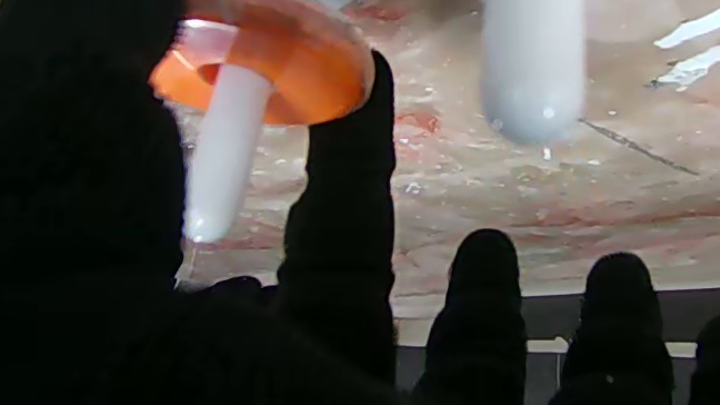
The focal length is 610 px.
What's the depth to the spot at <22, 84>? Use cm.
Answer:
6.8
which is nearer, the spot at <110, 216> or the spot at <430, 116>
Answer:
spot at <110, 216>
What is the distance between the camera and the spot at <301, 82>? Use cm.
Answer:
12.6
